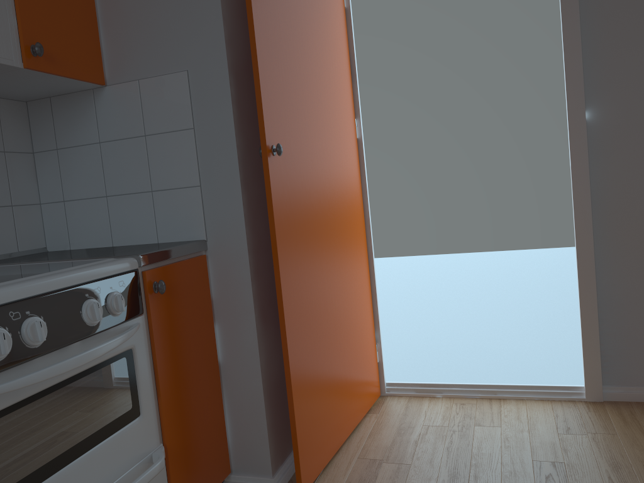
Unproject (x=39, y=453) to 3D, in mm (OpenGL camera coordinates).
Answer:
(-544, -448, -1144)

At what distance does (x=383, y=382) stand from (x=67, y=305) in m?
1.73

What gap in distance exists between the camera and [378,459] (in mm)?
2016

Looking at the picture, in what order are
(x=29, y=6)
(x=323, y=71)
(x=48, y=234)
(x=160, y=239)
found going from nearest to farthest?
(x=29, y=6)
(x=160, y=239)
(x=48, y=234)
(x=323, y=71)

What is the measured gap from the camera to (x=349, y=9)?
248 centimetres

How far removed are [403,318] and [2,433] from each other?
7858mm

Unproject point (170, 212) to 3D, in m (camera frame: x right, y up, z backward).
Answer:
(-0.45, 0.08, -1.87)

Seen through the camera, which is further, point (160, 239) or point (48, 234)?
point (48, 234)

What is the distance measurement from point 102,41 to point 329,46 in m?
0.88

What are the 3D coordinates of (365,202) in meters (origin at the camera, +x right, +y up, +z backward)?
(0.27, 0.15, -2.55)

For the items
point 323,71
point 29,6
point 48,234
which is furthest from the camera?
point 323,71

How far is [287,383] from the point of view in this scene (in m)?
1.78

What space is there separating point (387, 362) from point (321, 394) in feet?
15.6

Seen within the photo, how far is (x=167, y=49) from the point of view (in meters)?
1.81

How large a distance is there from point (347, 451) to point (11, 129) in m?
1.68

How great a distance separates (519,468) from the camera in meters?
1.86

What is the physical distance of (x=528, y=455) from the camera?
1941 mm

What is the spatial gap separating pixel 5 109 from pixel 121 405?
1170 mm

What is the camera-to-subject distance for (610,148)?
223cm

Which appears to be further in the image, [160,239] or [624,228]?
[624,228]

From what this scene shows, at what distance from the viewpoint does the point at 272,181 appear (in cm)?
174

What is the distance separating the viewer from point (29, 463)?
1117mm

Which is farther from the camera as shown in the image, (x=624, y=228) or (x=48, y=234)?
(x=624, y=228)
